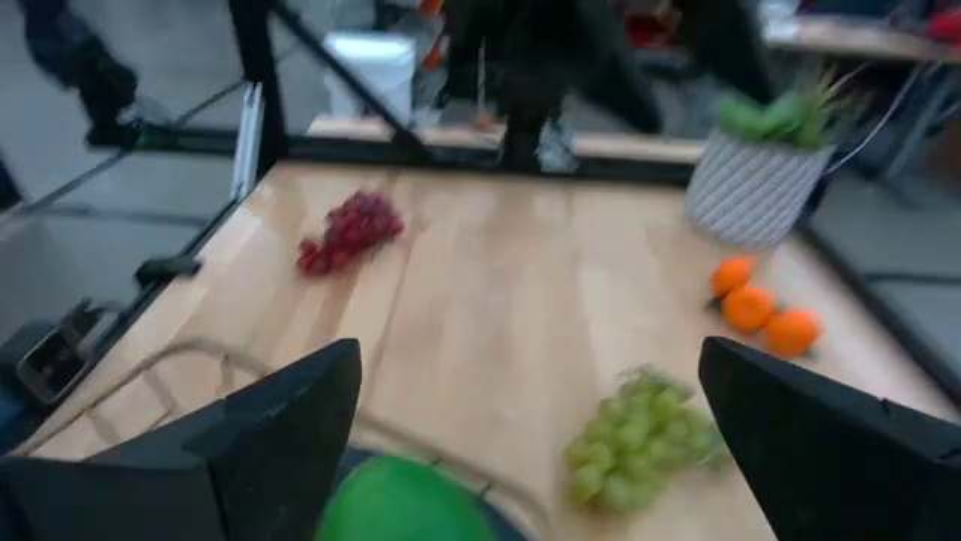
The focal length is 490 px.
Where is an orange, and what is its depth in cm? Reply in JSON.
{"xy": [748, 301], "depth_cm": 45.9}
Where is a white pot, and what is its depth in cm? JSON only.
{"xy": [756, 179], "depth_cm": 54.7}
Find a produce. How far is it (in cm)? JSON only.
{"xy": [646, 438], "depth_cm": 32.7}
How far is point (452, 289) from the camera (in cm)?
50.1
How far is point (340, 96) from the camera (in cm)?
225.2
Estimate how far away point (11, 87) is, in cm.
309.6
